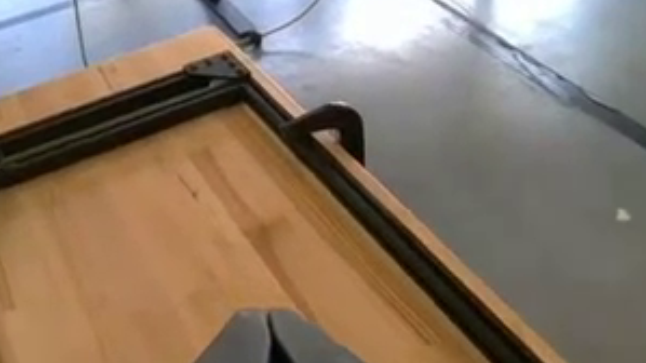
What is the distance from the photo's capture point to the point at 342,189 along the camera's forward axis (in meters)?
0.676

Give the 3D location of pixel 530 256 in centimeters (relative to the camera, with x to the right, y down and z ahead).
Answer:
(49.9, 18.7, 183.3)

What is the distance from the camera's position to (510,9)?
2.817 meters

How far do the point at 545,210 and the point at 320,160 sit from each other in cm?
137.9

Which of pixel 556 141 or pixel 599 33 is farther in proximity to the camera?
pixel 599 33

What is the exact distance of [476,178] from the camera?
207.0cm

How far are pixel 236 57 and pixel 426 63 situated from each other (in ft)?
5.824

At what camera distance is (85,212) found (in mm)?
672

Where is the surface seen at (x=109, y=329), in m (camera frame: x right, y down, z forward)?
(-0.177, 0.123, 0.560)

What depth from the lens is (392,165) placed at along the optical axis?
2.135m

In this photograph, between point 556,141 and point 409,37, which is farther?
point 409,37

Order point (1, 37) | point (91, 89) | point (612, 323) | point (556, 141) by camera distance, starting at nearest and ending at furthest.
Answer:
point (91, 89)
point (612, 323)
point (556, 141)
point (1, 37)

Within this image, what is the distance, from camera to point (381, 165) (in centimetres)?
213.6

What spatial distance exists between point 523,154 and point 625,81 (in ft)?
1.700

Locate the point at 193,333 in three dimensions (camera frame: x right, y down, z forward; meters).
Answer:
(-0.105, 0.123, 0.556)

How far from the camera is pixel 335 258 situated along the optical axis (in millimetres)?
620

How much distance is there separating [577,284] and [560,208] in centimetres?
26.6

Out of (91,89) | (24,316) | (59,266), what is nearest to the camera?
(24,316)

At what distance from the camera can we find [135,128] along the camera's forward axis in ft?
2.494

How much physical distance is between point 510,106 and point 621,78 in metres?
0.374

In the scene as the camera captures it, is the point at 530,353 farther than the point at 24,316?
No

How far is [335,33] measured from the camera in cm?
274.7

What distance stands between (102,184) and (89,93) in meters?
0.166
